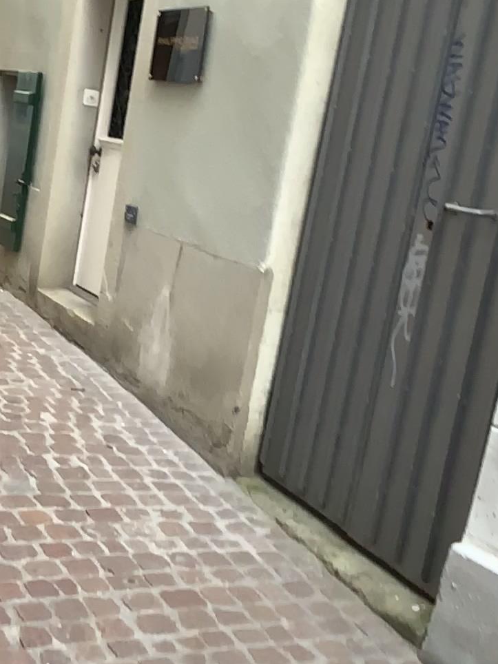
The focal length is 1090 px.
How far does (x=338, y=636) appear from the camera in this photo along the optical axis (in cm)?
296

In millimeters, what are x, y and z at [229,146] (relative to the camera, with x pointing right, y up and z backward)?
(-73, 709, -4135)

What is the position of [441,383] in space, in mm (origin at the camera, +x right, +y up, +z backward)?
(549, -146, -3159)

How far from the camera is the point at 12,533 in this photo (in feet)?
10.3

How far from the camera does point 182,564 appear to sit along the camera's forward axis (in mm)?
3191

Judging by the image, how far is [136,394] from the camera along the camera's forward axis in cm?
477

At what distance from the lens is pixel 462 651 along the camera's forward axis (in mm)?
2805

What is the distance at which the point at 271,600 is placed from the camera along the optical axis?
3080 mm

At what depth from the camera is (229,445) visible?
397 cm

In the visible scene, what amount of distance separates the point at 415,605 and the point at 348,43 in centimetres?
187

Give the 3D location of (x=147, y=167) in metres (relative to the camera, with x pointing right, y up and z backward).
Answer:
(-0.45, 0.74, -4.83)

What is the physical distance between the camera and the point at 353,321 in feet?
11.7

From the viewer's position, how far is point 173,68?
14.9 feet
